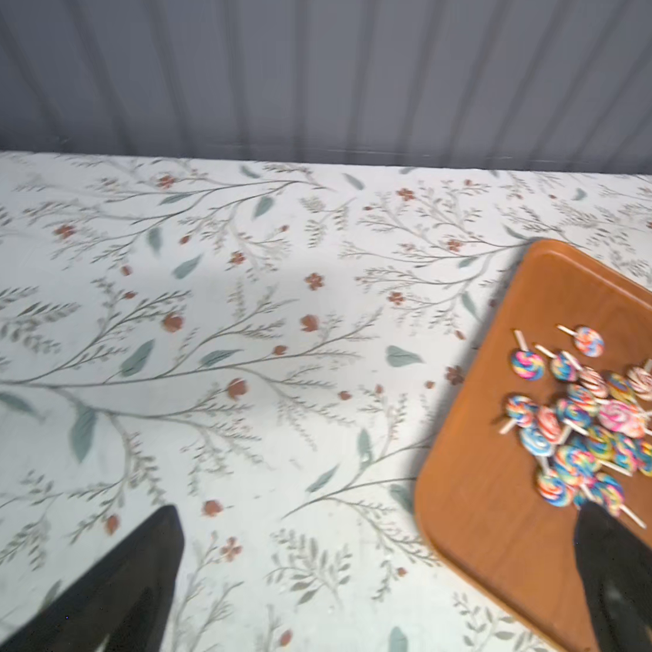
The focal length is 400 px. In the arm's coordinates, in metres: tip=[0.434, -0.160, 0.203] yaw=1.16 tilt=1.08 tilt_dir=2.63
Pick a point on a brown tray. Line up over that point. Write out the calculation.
Brown tray: pixel (494, 530)
Spot straight below the gripper: (321, 563)
Offset right in the picture ~ 0.115 m
Offset up in the picture ~ 0.019 m
Picture right, in the arm's axes = (cos(yaw), sin(yaw)) = (cos(1.16), sin(1.16)) = (0.399, 0.917)
Picture up, in the arm's axes = (-sin(yaw), cos(yaw)) = (-0.917, 0.399)
Move = offset right * picture right + offset up * picture up = 0.115 * (0.399, 0.917) + 0.019 * (-0.917, 0.399) = (0.028, 0.113) m
New position = tip + move = (0.434, -0.160) + (0.028, 0.113) = (0.462, -0.047) m
Length of the move = sqrt(0.028**2 + 0.113**2) = 0.116 m
Lined up already (within 0.02 m)? 0.116 >= 0.02, so no
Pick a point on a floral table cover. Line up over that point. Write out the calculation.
Floral table cover: pixel (102, 337)
Spot straight below the gripper: (321, 563)
Offset right in the picture ~ -0.175 m
Offset up in the picture ~ 0.133 m
Picture right, in the arm's axes = (cos(yaw), sin(yaw)) = (cos(1.16), sin(1.16)) = (0.399, 0.917)
Picture up, in the arm's axes = (-sin(yaw), cos(yaw)) = (-0.917, 0.399)
Move = offset right * picture right + offset up * picture up = -0.175 * (0.399, 0.917) + 0.133 * (-0.917, 0.399) = (-0.192, -0.107) m
New position = tip + move = (0.434, -0.160) + (-0.192, -0.107) = (0.242, -0.267) m
Length of the move = sqrt((-0.192)**2 + (-0.107)**2) = 0.220 m
Lined up already (within 0.02 m)? 0.220 >= 0.02, so no
